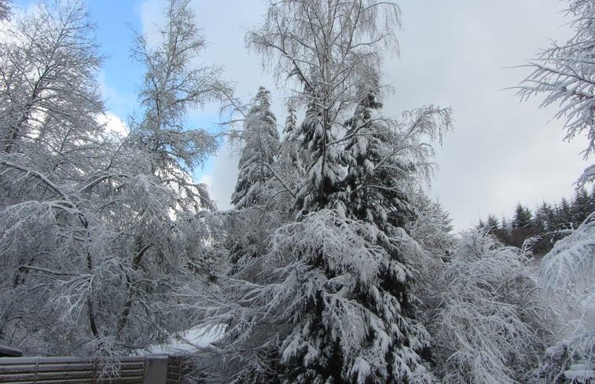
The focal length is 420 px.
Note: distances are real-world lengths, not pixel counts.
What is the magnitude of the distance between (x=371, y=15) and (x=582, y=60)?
6.82 metres

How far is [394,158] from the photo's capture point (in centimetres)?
933

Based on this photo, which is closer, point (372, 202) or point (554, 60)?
point (554, 60)

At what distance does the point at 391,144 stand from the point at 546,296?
580 centimetres

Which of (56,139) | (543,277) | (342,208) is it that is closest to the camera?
(543,277)

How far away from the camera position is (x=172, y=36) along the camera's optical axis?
1135 cm

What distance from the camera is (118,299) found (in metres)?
8.79

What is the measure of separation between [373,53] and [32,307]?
9192mm

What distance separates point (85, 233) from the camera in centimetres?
817

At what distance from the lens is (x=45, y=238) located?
812 centimetres

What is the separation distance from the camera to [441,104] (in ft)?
27.9

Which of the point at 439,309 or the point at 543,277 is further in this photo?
the point at 439,309

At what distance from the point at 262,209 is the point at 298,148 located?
1776mm

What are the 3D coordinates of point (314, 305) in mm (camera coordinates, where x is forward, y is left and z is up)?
(8125, -334, -2202)

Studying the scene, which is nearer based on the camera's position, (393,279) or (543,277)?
(543,277)

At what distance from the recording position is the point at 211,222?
9312mm

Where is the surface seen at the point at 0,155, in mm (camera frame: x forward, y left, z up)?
(8453, 5971, 742)

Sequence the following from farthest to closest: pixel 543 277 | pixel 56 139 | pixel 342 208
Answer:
pixel 56 139 → pixel 342 208 → pixel 543 277

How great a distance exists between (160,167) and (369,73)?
5.57 metres

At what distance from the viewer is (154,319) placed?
9289mm

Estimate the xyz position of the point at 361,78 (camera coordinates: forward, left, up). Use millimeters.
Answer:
(9234, -1415, 2485)

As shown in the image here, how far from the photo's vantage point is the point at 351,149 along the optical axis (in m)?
10.3

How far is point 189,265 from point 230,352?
197 inches
